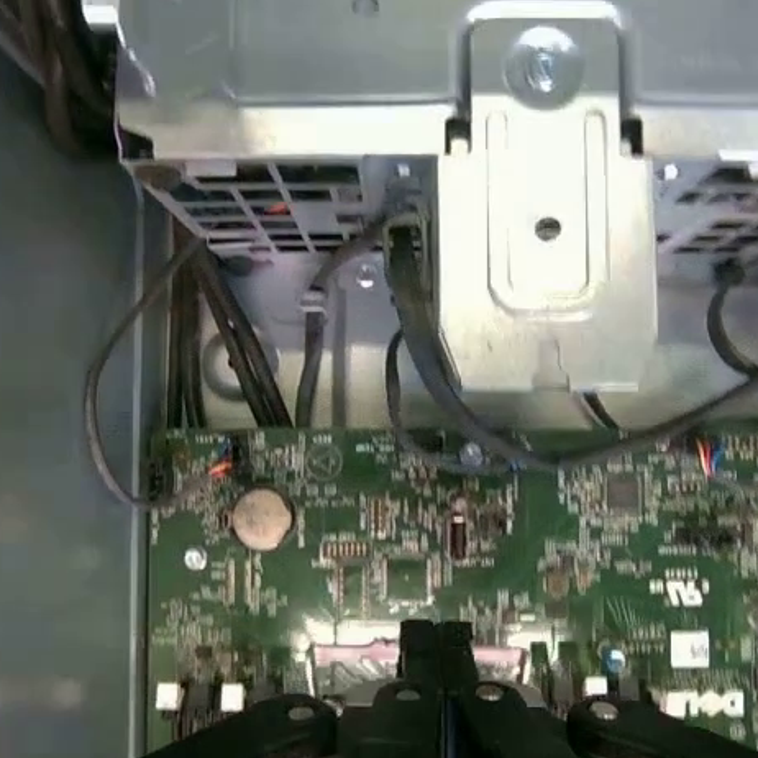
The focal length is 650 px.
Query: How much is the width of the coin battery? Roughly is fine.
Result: approximately 2 cm
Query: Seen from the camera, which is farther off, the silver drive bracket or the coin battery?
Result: the coin battery
